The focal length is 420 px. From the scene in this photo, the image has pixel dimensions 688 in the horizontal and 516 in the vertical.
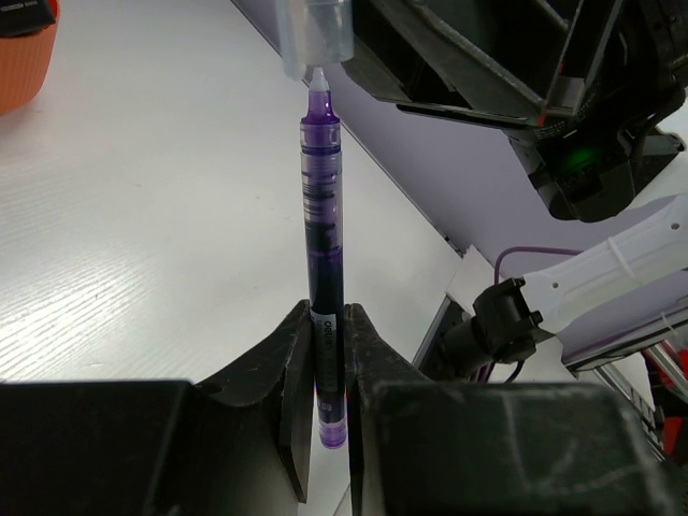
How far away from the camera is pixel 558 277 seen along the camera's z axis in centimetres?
45.7

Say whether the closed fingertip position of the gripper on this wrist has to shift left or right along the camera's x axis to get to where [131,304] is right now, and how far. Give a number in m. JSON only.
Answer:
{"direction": "left", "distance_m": 0.173}

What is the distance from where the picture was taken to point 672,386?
1226 millimetres

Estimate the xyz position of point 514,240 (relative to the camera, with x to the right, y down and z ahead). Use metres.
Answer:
(0.304, -0.043, 0.763)

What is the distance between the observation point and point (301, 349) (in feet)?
0.336

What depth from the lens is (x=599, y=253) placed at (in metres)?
0.438

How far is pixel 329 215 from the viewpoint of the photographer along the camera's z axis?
0.103m

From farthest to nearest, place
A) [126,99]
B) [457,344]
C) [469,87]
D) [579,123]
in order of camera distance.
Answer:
[457,344] > [126,99] > [579,123] > [469,87]

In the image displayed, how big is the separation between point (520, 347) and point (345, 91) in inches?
21.62

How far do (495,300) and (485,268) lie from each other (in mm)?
304

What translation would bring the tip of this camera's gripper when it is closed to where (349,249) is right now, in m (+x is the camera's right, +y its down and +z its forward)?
(0.010, -0.035, 0.423)

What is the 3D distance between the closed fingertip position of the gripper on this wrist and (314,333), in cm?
2.7

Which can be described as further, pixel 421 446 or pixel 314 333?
pixel 314 333

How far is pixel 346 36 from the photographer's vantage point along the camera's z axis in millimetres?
86

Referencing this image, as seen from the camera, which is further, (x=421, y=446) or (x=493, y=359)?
(x=493, y=359)

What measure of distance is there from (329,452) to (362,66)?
1.167ft

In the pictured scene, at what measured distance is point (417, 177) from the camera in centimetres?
78.9

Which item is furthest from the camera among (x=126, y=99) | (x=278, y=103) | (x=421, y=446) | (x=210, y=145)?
(x=278, y=103)

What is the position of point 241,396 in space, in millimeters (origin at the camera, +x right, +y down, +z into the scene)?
(-18, 22, 70)

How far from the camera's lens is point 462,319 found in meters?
0.644

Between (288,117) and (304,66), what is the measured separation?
0.603m

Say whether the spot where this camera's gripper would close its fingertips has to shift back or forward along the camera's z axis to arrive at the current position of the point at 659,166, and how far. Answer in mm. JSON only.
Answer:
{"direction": "forward", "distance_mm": 92}

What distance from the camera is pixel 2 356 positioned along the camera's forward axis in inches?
10.80

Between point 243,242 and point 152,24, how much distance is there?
350 mm

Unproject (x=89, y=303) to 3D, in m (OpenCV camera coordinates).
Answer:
(-0.201, 0.031, 0.326)

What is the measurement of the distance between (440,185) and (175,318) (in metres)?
0.558

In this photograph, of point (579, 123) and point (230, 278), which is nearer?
point (579, 123)
